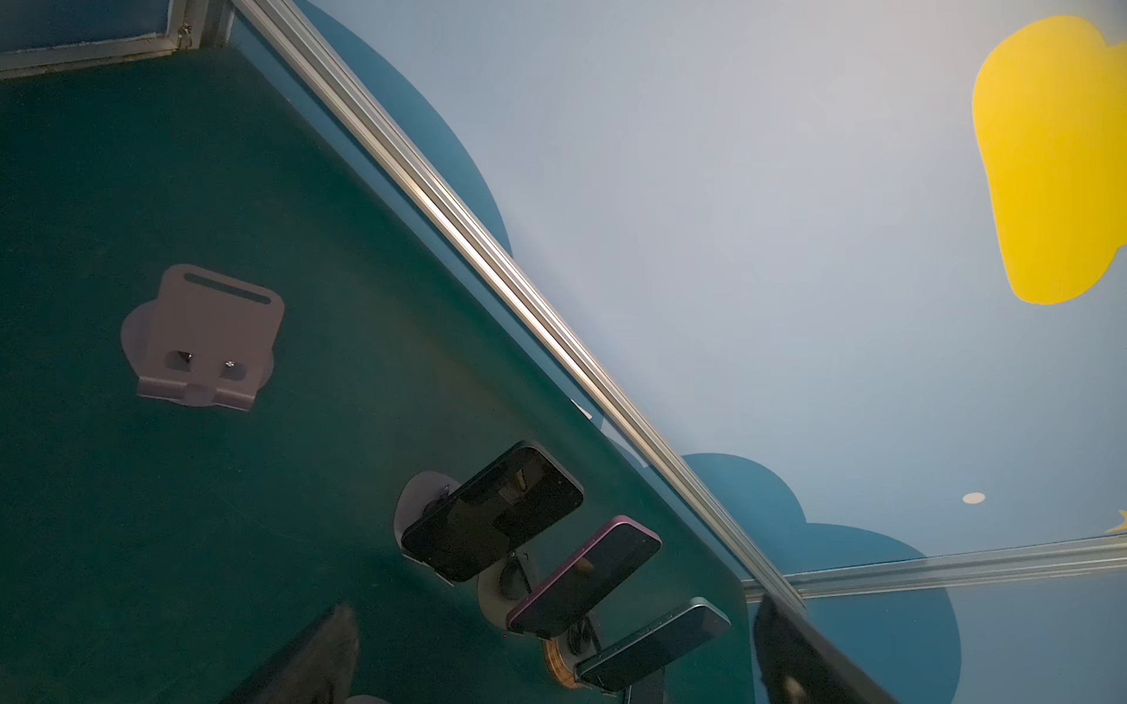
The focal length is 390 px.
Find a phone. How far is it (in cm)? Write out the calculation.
Pixel: (624, 544)
Edge pixels: (524, 632), (643, 527)
Size in pixels = sqrt((643 - 524)**2 + (632 - 527)**2) = 159 px
Actual size ~ 14.4 cm
Depth = focal length * actual size / size in pixels = 390 * 14.4 / 159 = 35.3 cm
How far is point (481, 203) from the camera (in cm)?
46.5
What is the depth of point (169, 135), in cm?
32.9
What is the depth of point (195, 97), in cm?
35.7
